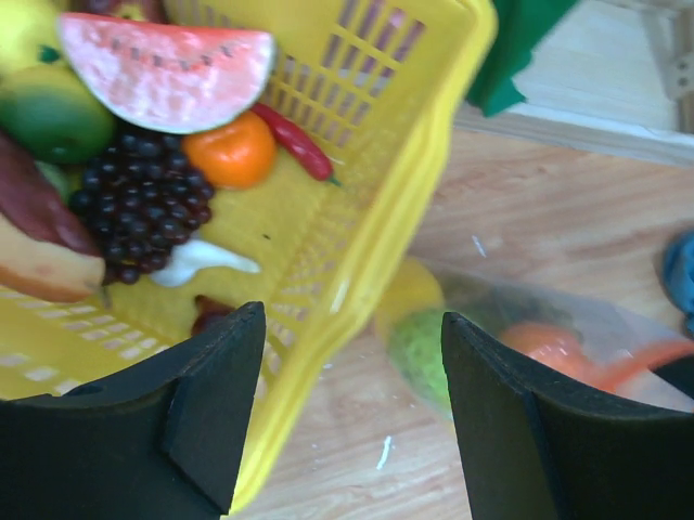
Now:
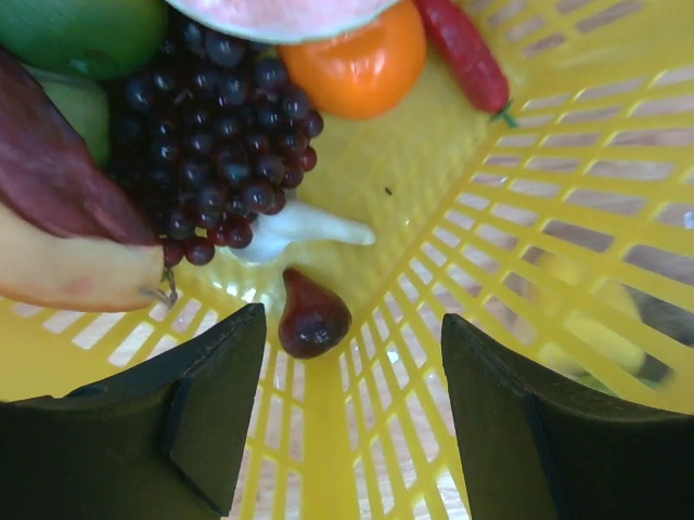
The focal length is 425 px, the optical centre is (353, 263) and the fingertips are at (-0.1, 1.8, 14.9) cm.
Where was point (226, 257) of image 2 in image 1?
[149, 282]
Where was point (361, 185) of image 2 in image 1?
[247, 234]
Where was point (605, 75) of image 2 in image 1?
[371, 143]
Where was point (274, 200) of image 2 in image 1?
[183, 233]
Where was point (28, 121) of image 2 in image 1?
[25, 175]
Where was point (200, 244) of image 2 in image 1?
[129, 268]
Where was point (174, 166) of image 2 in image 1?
[112, 216]
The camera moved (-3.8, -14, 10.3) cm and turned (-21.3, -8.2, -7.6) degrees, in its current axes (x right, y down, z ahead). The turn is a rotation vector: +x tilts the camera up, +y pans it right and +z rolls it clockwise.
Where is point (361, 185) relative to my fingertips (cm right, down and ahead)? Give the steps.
Same point in image 1: (247, 234)
Lens distortion: small
With the camera's turn undone = (247, 234) rotated by (21.3, 8.2, 7.6) degrees = (319, 55)
Disparity in y = 55 - 185 = -130 px
Pixels from centre = 55 - 263 = -208 px
Depth = (focal length · move down - pixels from centre · move ahead) / disparity = (425 · (-14) - (-208) · 10.3) / (-130) = (-5950 - (-2142.4)) / (-130) = -3807.6 / (-130) = 29.3 cm
Right of the camera = (x - centre x) · depth / focal length = (361 - 353) · 29.3 / 425 = 0.6 cm
Down from the camera = (y - centre y) · depth / focal length = (185 - 263) · 29.3 / 425 = -5.4 cm
From the fingertips = (right, down, depth) - fingertips = (0.6, -5.4, 29.3) - (-0.1, 1.8, 14.9) = (0.7, -7.2, 14.4) cm
Is that point where the fingertips would close? no
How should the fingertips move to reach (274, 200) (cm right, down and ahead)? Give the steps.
Same point in image 1: (183, 233)
Lens distortion: small
With the camera's turn undone = (183, 233) rotated by (21.3, 8.2, 7.6) degrees = (253, 47)
Disparity in y = 47 - 200 = -153 px
Pixels from centre = 47 - 263 = -216 px
Depth = (focal length · move down - pixels from centre · move ahead) / disparity = (425 · (-14) - (-216) · 10.3) / (-153) = (-5950 - (-2224.8)) / (-153) = -3725.2 / (-153) = 24.3 cm
Right of the camera = (x - centre x) · depth / focal length = (274 - 353) · 24.3 / 425 = -4.5 cm
Down from the camera = (y - centre y) · depth / focal length = (200 - 263) · 24.3 / 425 = -3.6 cm
From the fingertips = (right, down, depth) - fingertips = (-4.5, -3.6, 24.3) - (-0.1, 1.8, 14.9) = (-4.4, -5.4, 9.4) cm
Is that point where the fingertips would close? no
